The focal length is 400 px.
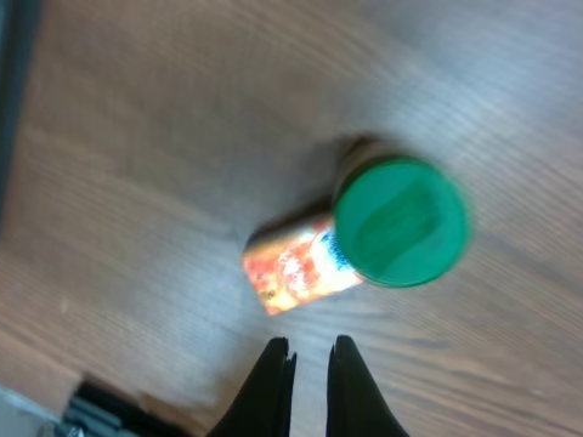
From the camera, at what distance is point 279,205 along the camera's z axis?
285 millimetres

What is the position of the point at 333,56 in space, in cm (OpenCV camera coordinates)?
(2.6, -10.3, 24.9)

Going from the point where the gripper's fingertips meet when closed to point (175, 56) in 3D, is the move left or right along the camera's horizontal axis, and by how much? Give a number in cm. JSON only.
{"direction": "left", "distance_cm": 7.7}

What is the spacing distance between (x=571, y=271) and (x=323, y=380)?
0.199 metres

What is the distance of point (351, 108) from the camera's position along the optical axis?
258 mm

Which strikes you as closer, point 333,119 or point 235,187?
point 333,119

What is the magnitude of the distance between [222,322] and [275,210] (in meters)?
0.107

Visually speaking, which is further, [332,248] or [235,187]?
[235,187]

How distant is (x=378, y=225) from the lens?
0.193 meters

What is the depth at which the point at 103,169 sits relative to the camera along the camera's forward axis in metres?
0.294

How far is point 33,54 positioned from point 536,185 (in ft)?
1.162

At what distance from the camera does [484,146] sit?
254 millimetres

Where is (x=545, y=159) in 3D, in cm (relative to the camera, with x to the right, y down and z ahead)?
(16.5, -3.8, 25.2)

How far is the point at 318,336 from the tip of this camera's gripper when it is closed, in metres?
0.229

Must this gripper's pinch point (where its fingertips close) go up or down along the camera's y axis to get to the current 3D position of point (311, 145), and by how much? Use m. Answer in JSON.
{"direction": "up", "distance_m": 0.084}

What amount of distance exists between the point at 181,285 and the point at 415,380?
0.667 feet

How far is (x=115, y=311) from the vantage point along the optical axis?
333 mm

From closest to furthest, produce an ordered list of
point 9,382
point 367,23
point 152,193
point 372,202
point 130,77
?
point 372,202, point 367,23, point 130,77, point 152,193, point 9,382

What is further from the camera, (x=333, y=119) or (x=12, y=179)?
(x=12, y=179)

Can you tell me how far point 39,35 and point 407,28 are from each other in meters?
0.246

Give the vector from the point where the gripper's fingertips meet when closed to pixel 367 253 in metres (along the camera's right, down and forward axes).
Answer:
(0.038, -0.017, 0.102)

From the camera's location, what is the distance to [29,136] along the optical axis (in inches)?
11.54

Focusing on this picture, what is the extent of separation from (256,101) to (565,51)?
7.50 inches

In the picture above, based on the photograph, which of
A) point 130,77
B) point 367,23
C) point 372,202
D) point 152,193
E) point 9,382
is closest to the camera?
point 372,202

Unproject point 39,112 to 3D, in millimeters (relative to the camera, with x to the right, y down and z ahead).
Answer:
(-184, -77, 286)

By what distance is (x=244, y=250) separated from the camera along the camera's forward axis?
0.283m

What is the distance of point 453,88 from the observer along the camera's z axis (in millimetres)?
246
